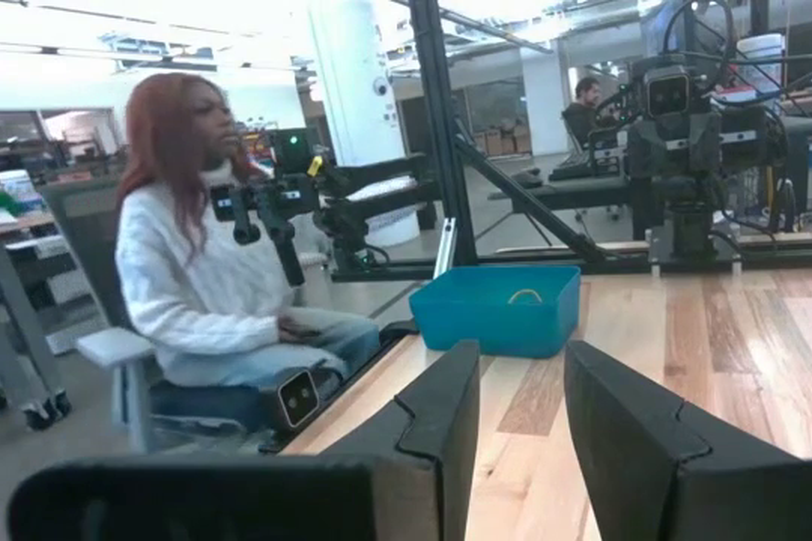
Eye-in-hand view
Measured only along the gripper's pointing direction, how far away from the fingertips is the teal-blue bin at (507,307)?

14.8 inches

